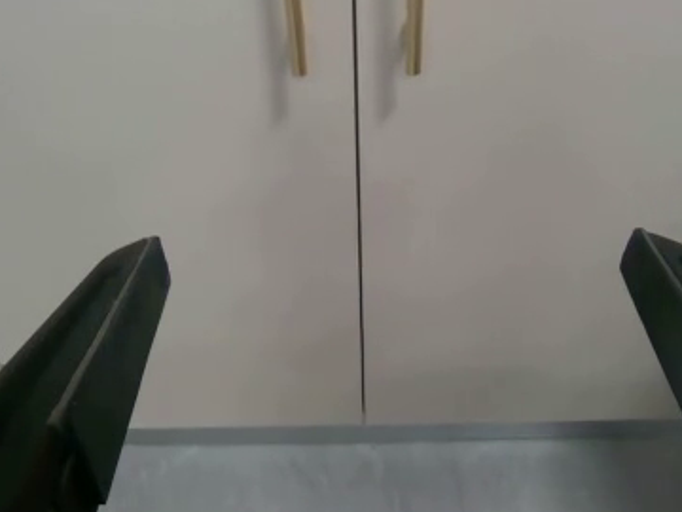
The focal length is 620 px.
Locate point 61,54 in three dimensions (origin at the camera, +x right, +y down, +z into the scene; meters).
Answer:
(-0.187, -0.135, 0.415)

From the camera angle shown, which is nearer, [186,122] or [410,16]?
[410,16]

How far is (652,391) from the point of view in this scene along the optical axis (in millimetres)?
656

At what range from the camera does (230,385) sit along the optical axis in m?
0.64

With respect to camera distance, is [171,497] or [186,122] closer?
[186,122]

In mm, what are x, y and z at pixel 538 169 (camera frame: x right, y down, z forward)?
(153, -67, 475)

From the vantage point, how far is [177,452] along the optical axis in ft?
2.57

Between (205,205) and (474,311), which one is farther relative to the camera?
(474,311)

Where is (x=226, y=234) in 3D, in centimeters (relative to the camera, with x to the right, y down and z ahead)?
(-9.6, -1.8, 51.0)

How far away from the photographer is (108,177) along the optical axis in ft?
1.56

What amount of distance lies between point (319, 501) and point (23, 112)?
0.54 metres

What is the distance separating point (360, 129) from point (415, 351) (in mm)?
250

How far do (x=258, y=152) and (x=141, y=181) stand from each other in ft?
0.32

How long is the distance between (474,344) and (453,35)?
1.010ft

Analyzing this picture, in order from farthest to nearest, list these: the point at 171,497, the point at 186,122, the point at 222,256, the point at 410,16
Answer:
the point at 171,497 → the point at 222,256 → the point at 186,122 → the point at 410,16

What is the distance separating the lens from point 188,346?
599mm

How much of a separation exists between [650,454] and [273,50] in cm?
69.4

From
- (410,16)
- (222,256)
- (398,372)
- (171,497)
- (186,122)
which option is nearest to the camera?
(410,16)

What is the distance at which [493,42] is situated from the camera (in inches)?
16.23

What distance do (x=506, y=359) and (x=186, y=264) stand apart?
12.95 inches

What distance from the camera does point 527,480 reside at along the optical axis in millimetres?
751

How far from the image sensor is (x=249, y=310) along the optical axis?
0.57 meters

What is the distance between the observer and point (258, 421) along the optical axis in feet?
2.22
